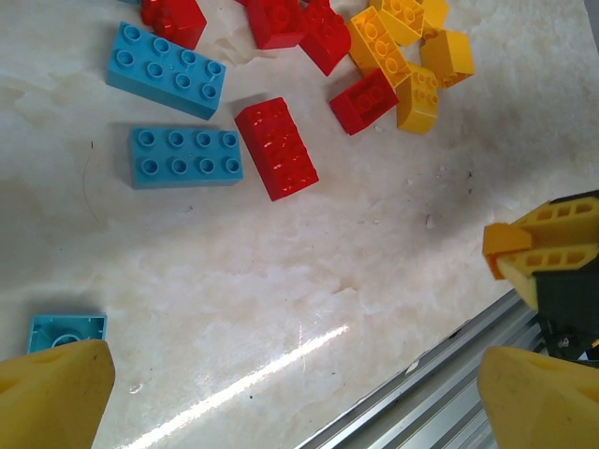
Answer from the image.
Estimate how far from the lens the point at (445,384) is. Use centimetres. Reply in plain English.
The distance between the lens and the point at (445,384) is 32.3 centimetres.
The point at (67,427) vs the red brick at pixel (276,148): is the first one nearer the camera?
Yep
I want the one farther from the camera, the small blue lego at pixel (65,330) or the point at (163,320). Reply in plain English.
Between the small blue lego at pixel (65,330) and the point at (163,320), the one lying at greater depth is the point at (163,320).
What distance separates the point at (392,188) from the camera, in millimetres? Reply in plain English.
Relative to the camera, the point at (392,188) sits at a depth of 317 millimetres.
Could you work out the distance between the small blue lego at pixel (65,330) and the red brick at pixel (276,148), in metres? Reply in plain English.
Between the small blue lego at pixel (65,330) and the red brick at pixel (276,148), the distance is 0.159 metres.
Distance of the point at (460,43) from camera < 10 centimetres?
Nope
